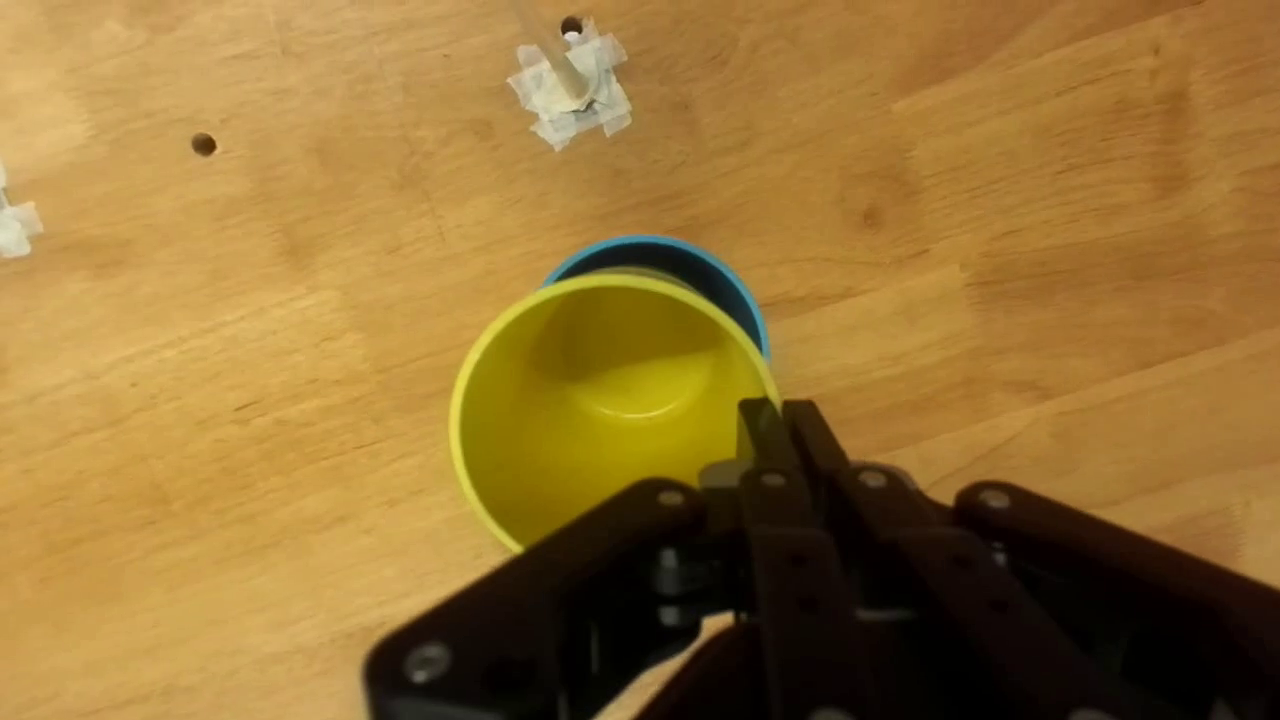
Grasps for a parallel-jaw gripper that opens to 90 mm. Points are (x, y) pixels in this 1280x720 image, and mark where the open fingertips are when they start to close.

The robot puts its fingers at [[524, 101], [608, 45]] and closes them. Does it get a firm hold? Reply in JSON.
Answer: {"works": true}

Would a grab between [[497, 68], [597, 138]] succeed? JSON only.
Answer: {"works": false, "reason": "slips"}

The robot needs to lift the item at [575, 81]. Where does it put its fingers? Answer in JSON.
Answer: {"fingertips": [[537, 99], [597, 51]]}

